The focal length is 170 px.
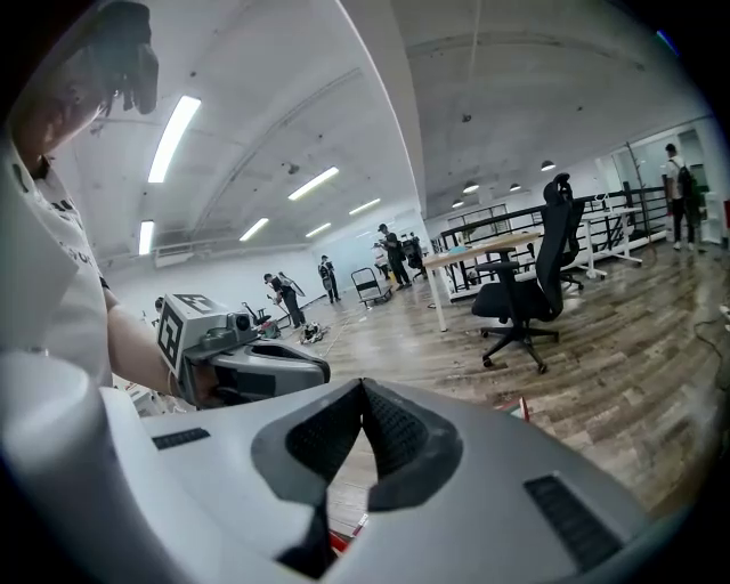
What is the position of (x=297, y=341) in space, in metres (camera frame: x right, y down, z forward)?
(-1.271, 0.860, 3.155)

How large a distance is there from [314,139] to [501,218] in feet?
11.47

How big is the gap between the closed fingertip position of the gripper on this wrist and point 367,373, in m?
1.59

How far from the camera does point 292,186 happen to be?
12.538ft

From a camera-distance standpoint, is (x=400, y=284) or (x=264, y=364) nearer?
(x=264, y=364)

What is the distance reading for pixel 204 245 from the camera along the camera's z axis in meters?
3.86

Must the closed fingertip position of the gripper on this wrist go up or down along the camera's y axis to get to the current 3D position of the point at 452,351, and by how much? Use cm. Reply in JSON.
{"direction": "down", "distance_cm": 43.1}

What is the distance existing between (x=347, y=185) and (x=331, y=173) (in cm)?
181.4

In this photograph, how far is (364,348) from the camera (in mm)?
2067

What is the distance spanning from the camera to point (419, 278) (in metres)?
4.76

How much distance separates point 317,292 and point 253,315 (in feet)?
8.30

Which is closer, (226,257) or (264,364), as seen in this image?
(264,364)

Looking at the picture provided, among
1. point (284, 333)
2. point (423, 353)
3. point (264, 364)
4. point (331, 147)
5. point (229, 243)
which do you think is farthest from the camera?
point (229, 243)

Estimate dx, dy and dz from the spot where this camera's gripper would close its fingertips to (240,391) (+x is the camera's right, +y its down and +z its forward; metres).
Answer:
(-0.106, 0.034, 0.021)

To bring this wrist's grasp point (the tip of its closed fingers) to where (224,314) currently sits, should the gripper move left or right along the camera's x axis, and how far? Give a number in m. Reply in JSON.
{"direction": "left", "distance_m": 0.153}

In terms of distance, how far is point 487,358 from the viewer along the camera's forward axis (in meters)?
1.05

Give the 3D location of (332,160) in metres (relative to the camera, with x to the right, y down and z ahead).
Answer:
(-0.702, -3.128, 3.316)

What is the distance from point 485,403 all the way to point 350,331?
7.208ft

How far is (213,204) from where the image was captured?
107.50 inches

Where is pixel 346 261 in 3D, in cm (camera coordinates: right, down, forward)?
(-60.3, -124.4, 601.1)

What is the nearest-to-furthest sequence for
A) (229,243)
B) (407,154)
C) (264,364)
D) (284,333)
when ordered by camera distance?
(264,364) → (407,154) → (284,333) → (229,243)

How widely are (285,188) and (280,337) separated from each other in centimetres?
378.6

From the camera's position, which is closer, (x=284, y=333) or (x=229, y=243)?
(x=284, y=333)

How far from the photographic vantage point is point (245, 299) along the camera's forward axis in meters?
4.73

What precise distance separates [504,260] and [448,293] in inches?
54.53

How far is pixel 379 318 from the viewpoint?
2.87m

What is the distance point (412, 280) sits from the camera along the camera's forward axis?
4.90 meters
